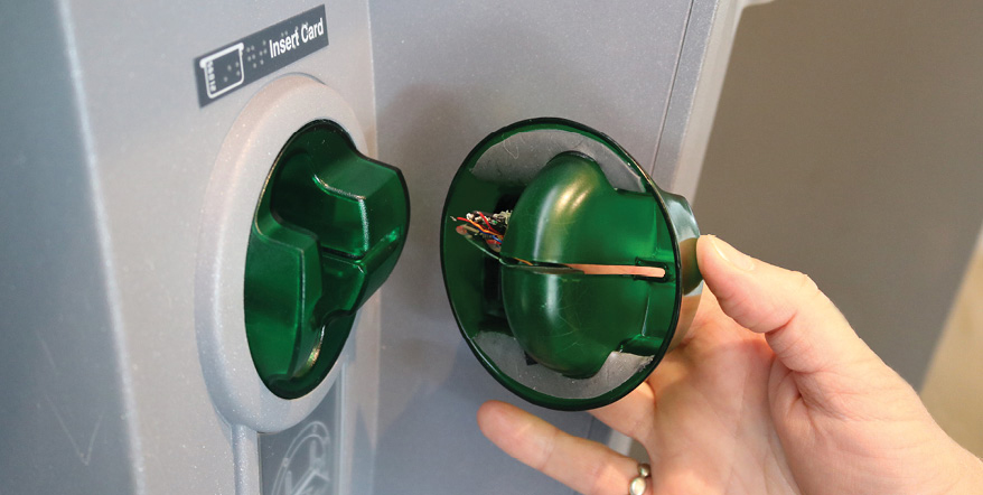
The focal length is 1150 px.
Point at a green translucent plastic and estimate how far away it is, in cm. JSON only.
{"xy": [555, 289], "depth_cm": 36.7}
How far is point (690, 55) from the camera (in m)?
0.376
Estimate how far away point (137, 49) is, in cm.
29.1
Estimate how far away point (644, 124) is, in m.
0.391
